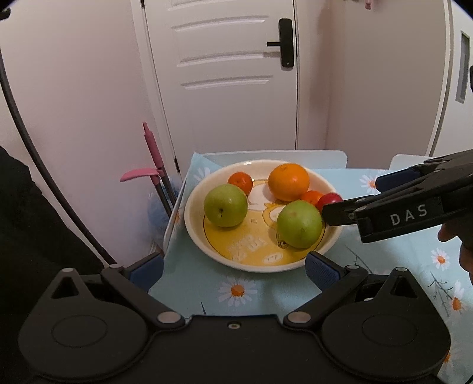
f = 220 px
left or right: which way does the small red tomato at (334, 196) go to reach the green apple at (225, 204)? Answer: left
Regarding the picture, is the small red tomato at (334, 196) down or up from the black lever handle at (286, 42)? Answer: down
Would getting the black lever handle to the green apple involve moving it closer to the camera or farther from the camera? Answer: closer
